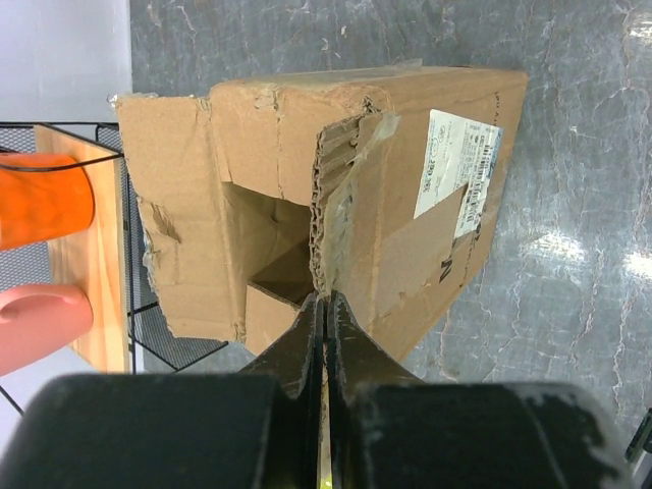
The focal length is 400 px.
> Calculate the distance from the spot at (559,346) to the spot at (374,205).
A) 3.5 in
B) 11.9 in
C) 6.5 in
B)
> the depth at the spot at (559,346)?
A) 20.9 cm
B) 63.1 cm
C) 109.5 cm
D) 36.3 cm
D)
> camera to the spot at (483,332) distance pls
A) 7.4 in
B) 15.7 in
B)
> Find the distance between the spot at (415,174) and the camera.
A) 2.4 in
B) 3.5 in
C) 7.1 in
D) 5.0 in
C)
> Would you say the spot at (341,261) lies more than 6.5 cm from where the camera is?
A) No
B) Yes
B)
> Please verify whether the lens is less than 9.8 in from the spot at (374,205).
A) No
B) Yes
B)
